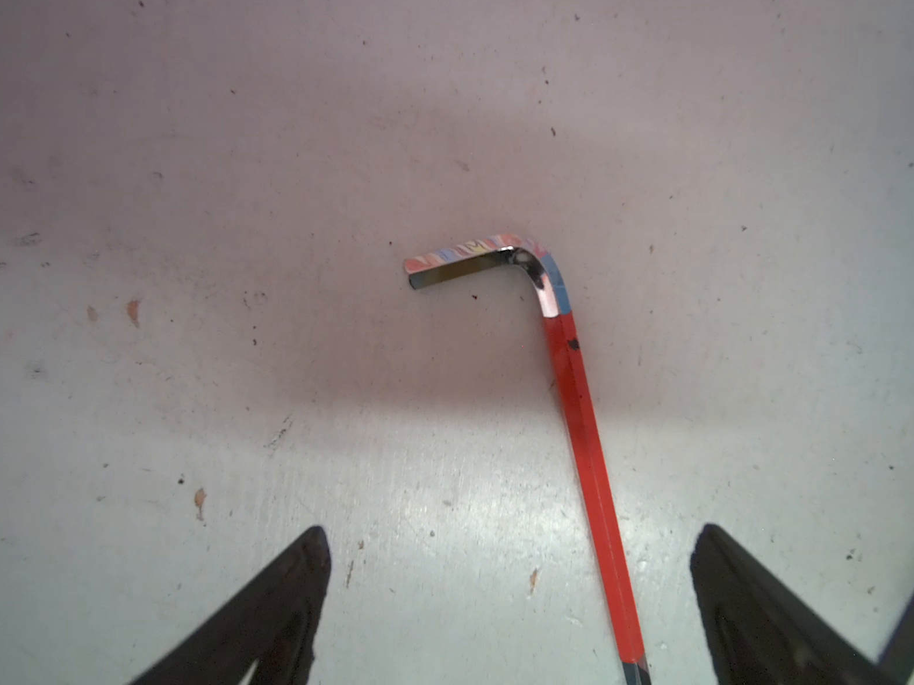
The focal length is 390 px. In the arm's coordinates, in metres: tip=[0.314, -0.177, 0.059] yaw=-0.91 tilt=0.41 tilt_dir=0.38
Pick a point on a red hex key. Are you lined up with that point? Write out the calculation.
Red hex key: pixel (587, 435)
Where the gripper would land: (488, 467)
Offset right in the picture ≈ 0.034 m
Offset up in the picture ≈ 0.013 m
Picture right, in the arm's axes = (cos(yaw), sin(yaw)) = (cos(-0.91), sin(-0.91)) = (0.614, -0.790)
Picture up, in the arm's axes = (-sin(yaw), cos(yaw)) = (0.790, 0.614)
Move = offset right * picture right + offset up * picture up = 0.034 * (0.614, -0.790) + 0.013 * (0.790, 0.614) = (0.031, -0.019) m
Goal = tip + move = (0.314, -0.177) + (0.031, -0.019) = (0.345, -0.196) m
Distance to move = sqrt(0.031^2 + (-0.019)^2) = 0.036 m
Lined up (within 0.02 m)? 0.036 >= 0.02, so no
